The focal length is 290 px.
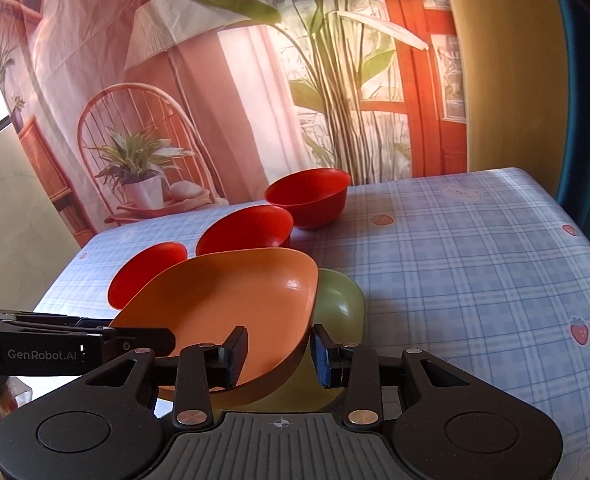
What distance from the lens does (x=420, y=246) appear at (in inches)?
12.43

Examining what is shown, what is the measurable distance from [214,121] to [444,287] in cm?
49.8

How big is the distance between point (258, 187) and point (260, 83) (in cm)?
22.8

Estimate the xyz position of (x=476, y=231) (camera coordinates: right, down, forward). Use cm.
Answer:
(22.1, -1.4, 30.8)

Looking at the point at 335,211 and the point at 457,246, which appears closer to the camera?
the point at 457,246

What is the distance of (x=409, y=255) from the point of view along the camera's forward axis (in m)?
0.309

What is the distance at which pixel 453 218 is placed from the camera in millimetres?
339

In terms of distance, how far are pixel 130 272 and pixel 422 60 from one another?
1.784ft

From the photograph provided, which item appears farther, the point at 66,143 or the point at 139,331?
the point at 66,143

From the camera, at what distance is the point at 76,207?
80.4cm

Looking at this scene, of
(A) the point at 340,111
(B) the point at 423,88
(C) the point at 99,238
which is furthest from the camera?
(C) the point at 99,238

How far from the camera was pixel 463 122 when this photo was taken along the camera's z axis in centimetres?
41.4

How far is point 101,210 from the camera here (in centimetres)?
78.8

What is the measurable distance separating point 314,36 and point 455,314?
445 mm

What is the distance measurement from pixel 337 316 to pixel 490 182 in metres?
0.347

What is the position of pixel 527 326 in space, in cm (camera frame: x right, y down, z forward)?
(21.2, 7.1, 19.5)

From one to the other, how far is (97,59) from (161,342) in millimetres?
684

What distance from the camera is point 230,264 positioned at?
212 mm

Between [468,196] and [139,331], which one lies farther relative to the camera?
[468,196]

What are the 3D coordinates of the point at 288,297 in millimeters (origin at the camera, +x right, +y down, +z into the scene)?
(-4, 37, 186)

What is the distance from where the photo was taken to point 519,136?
44.8cm

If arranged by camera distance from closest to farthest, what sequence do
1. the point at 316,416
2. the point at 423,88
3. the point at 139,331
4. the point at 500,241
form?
the point at 316,416
the point at 139,331
the point at 500,241
the point at 423,88

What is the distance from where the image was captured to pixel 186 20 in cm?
39.8
